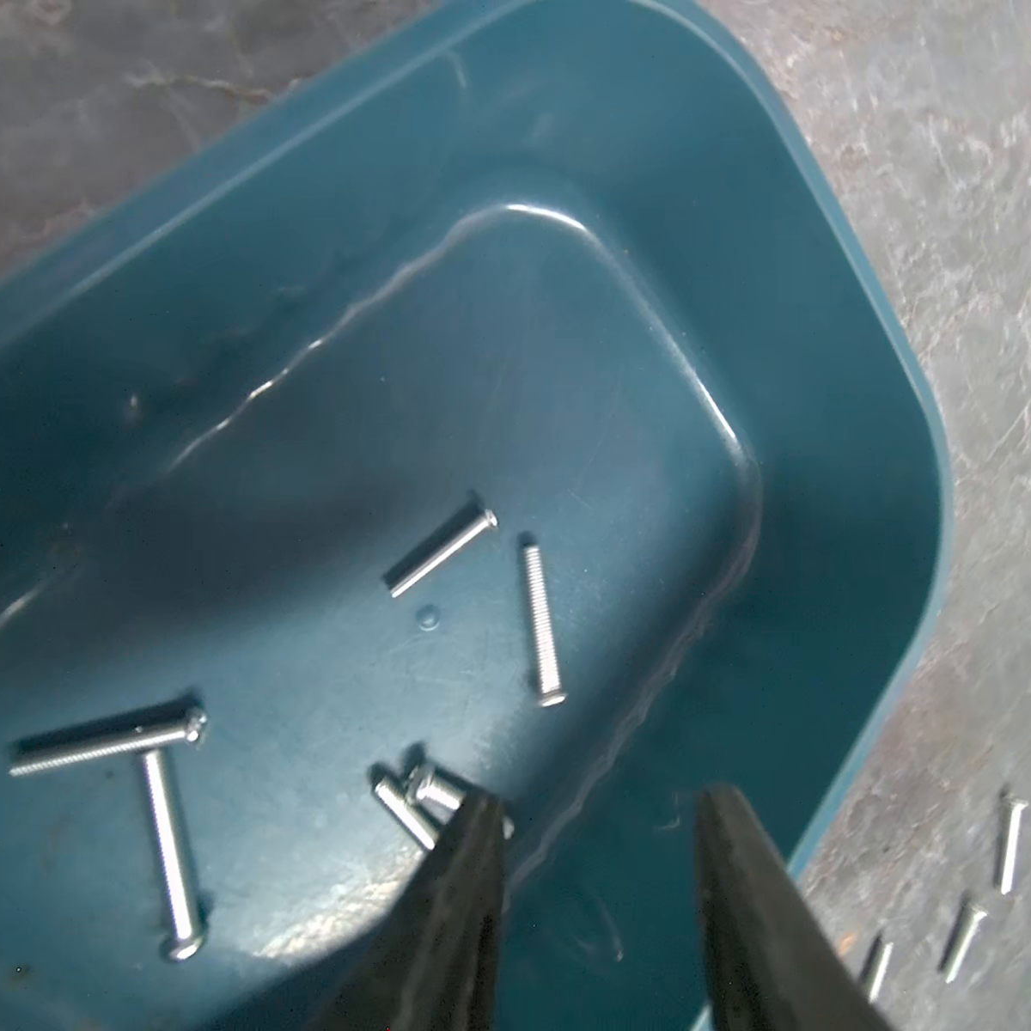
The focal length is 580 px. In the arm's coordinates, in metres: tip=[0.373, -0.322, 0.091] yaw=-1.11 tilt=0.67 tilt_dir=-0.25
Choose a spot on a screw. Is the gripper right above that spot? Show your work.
Screw: pixel (482, 524)
Going straight down, the gripper lands at: (473, 705)
Offset right in the image: about 0.002 m
Offset up in the image: about 0.046 m
Image right, in the arm's axes = (cos(yaw), sin(yaw)) = (cos(-1.11), sin(-1.11)) = (0.445, -0.896)
Image up, in the arm's axes = (-sin(yaw), cos(yaw)) = (0.896, 0.445)
Move = offset right * image right + offset up * image up = 0.002 * (0.445, -0.896) + 0.046 * (0.896, 0.445) = (0.042, 0.019) m
New position = tip + move = (0.373, -0.322) + (0.042, 0.019) = (0.415, -0.303) m
Length of the move = sqrt(0.042^2 + 0.019^2) = 0.046 m
Lined up (within 0.02 m)? 0.046 >= 0.02, so no
